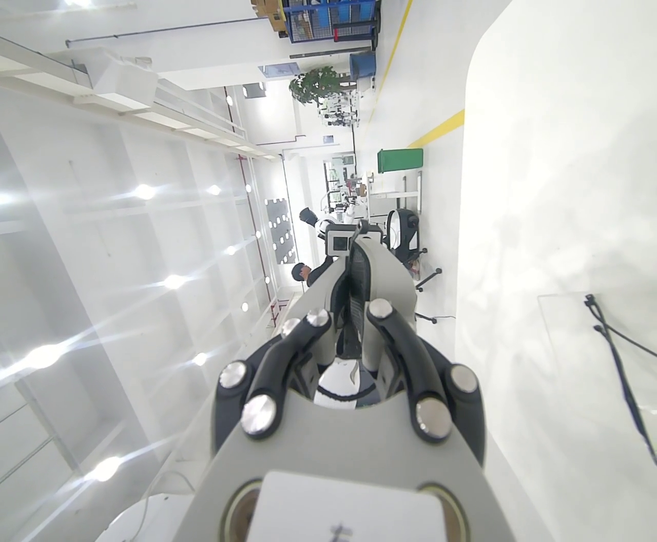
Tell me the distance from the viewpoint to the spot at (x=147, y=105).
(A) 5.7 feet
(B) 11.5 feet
(B) 11.5 feet
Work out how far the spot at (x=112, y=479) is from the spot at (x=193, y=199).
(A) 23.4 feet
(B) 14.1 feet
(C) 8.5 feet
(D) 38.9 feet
(B) 14.1 feet
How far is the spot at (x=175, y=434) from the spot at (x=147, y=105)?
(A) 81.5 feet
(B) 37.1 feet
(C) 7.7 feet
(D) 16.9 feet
(D) 16.9 feet
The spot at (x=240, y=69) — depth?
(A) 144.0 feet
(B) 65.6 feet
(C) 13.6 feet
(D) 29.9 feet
(C) 13.6 feet
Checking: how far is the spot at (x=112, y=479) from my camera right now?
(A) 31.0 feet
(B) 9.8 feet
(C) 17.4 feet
(B) 9.8 feet
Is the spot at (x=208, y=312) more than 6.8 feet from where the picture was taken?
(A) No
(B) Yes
(B) Yes
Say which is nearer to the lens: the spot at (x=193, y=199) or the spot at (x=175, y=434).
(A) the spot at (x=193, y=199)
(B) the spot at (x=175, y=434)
(B) the spot at (x=175, y=434)
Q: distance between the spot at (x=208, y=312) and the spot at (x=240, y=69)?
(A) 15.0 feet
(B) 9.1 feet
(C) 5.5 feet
(A) 15.0 feet
